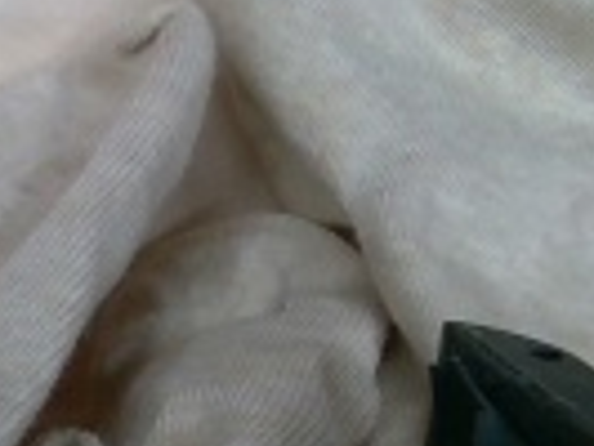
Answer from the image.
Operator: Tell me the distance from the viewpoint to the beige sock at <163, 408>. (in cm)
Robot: 10.0 cm
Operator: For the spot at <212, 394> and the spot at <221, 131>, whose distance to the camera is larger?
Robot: the spot at <221, 131>
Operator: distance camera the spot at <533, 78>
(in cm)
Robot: 15.3 cm
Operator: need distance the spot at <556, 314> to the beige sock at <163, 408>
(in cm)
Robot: 5.3 cm
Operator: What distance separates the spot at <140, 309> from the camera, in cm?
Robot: 11.7 cm
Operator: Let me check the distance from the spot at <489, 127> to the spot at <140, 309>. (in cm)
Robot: 6.0 cm
